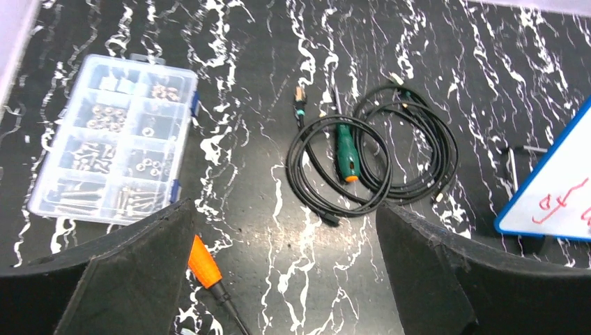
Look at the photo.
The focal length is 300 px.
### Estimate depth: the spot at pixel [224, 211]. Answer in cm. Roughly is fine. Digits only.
37

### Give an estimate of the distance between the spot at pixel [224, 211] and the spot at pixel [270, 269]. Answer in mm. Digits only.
90

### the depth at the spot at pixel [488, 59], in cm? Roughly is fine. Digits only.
54

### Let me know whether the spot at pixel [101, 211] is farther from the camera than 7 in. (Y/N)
Y

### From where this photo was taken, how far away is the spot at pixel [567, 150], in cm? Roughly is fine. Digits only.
33

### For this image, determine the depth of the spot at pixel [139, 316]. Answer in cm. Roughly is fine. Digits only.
9

